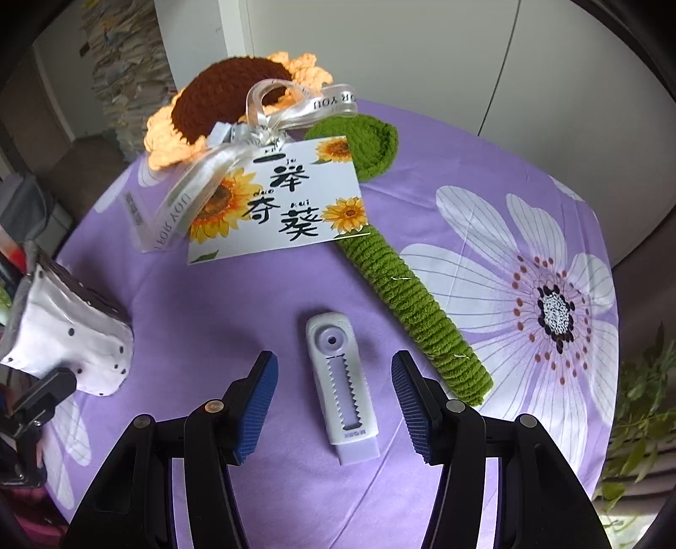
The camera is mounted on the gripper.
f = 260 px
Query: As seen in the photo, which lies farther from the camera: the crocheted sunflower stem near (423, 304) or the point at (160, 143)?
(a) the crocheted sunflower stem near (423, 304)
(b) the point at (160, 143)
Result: (b)
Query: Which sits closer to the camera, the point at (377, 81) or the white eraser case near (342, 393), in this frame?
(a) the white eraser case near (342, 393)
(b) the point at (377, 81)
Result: (a)
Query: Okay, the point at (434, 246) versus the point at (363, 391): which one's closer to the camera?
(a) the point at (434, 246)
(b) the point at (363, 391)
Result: (b)
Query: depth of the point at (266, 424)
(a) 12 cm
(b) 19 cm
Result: (a)
